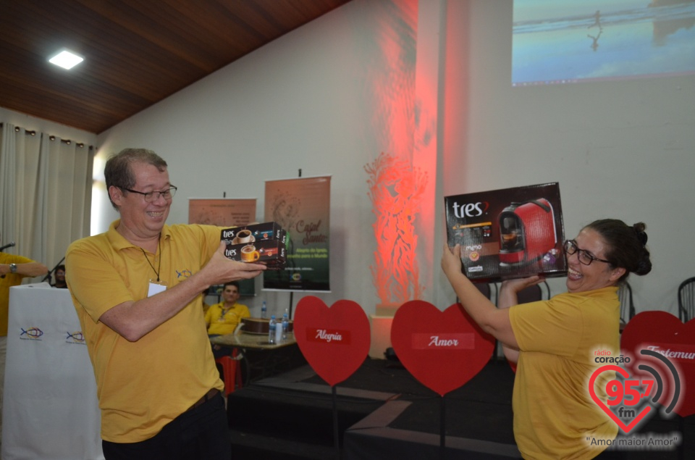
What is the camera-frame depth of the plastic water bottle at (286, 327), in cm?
505.1
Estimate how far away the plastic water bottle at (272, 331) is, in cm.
477.9
